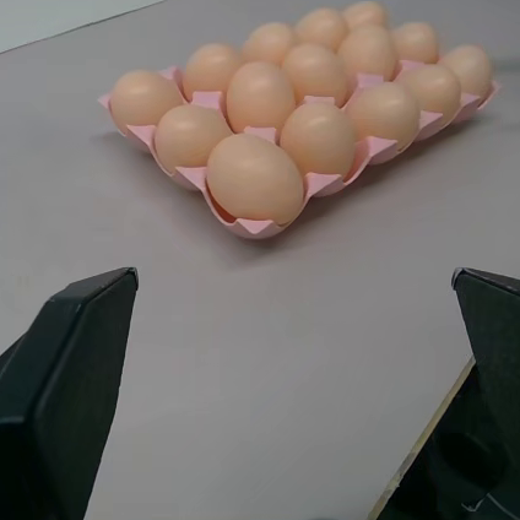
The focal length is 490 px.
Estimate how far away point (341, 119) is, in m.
0.238
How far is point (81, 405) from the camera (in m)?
0.072
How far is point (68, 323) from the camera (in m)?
0.073
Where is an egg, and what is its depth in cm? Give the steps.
Pixel: (254, 182)
Edge pixels: (206, 169), (303, 185)
Apparent size = sqrt((303 - 206)^2 + (185 - 169)^2) = 98 px
Physical size: about 4.6 cm
Depth = focal length * physical size / apparent size = 490 * 4.6 / 98 = 23.0 cm
